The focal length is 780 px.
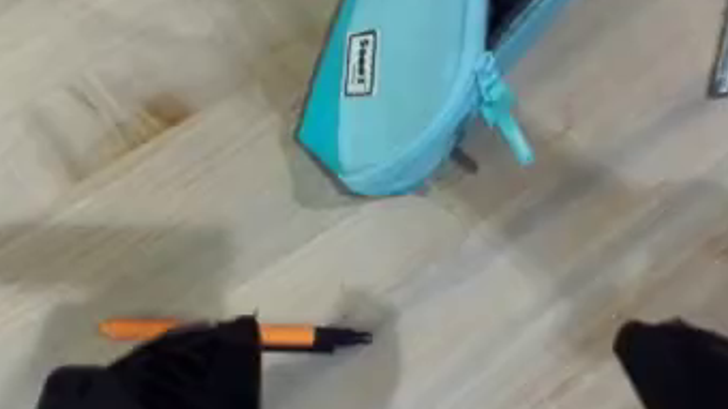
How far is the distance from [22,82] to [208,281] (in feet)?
0.459

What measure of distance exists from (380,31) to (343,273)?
13.1cm

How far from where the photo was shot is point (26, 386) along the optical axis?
0.369 m

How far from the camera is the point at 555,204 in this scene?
494 millimetres

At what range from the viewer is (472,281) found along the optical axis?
0.468m

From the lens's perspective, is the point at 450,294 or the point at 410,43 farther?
the point at 450,294

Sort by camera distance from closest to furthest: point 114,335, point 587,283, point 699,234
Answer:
point 114,335 < point 587,283 < point 699,234

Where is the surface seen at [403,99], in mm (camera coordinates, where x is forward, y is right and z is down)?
(390, 18, -50)

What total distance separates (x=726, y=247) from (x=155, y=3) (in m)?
0.388

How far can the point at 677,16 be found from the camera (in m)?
0.540

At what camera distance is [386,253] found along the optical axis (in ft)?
1.475

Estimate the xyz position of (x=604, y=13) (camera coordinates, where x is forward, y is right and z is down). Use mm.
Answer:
(520, 146, -116)

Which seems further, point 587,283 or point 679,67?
point 679,67

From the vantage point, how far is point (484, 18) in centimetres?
37.4

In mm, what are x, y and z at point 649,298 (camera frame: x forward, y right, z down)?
(511, 177, 60)

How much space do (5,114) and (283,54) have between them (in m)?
0.152

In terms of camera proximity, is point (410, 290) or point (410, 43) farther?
point (410, 290)

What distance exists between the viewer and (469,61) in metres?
0.370

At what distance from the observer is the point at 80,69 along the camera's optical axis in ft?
1.306

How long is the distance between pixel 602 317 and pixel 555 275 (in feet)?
0.137

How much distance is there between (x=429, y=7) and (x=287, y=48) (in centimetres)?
9.1

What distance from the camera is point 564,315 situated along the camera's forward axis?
0.488 metres

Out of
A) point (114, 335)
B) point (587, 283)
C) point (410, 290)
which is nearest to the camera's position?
point (114, 335)
